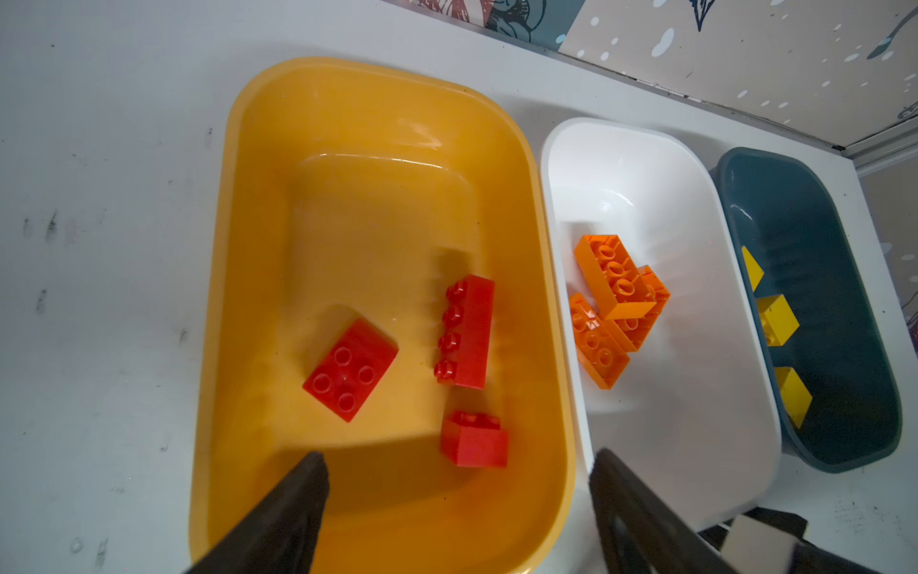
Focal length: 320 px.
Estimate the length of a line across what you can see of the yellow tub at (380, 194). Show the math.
Actual size ~ 16.3 cm
Edges: (208, 305), (560, 336)
Size in pixels = sqrt((560 - 208)**2 + (336 - 305)**2) = 353 px
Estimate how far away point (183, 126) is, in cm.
20.1
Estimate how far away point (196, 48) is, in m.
0.21
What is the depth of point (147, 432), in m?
0.16
